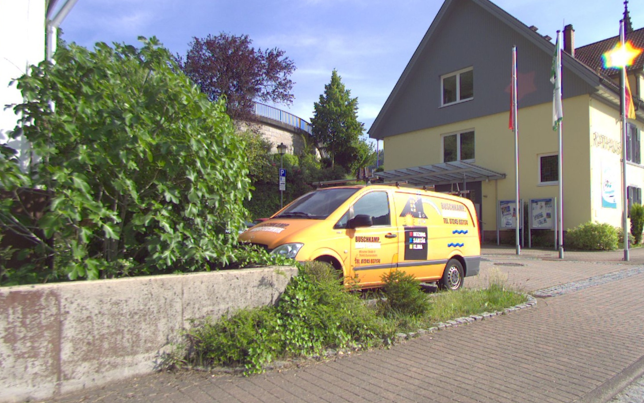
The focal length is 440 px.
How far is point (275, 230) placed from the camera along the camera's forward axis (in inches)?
252

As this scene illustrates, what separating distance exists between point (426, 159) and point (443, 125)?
2.13m

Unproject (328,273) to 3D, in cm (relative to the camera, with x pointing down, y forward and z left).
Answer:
(99, 628, -9)

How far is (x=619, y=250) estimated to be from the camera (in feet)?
58.9

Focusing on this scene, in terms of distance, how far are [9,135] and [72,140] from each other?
1351 mm

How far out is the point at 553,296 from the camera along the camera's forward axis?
8.12 metres

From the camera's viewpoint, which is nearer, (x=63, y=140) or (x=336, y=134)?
(x=63, y=140)

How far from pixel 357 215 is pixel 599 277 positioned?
25.1 feet

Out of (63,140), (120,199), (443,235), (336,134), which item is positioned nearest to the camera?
(63,140)

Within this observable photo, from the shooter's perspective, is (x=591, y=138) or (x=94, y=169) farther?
(x=591, y=138)

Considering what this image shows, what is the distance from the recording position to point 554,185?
20.5 meters

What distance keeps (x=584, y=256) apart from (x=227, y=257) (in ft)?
49.0

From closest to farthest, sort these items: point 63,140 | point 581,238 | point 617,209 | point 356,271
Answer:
point 63,140
point 356,271
point 581,238
point 617,209

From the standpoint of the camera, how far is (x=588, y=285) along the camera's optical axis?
952cm

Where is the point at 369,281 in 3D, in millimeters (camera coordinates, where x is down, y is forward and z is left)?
(1188, 6756, -738)

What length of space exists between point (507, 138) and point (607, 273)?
12151mm

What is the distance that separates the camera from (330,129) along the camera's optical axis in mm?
39578

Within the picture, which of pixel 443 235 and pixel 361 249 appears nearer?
pixel 361 249

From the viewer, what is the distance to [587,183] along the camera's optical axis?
19.5m

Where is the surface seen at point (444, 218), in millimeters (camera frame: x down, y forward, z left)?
(312, 8008, -2220)

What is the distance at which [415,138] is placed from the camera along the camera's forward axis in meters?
26.8

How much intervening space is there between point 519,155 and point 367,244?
701 inches

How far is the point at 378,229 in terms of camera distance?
6931 mm
